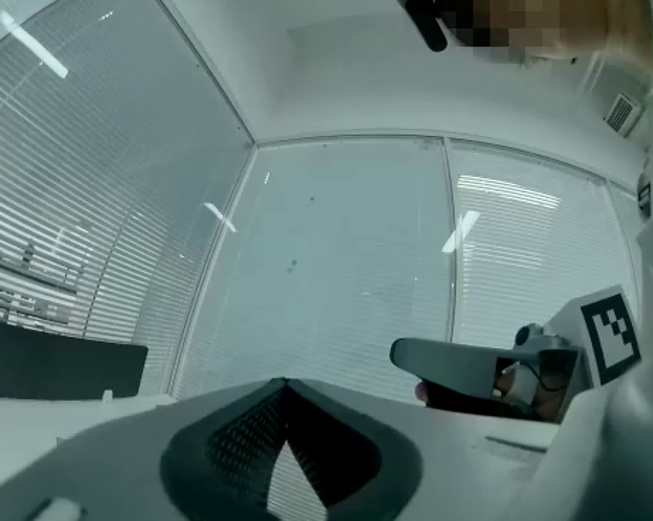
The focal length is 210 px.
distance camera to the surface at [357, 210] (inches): 39.8
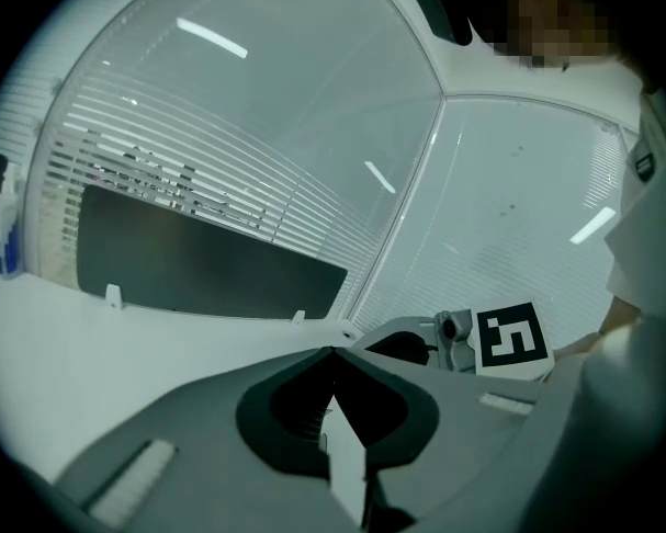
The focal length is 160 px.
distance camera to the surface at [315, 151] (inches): 17.5
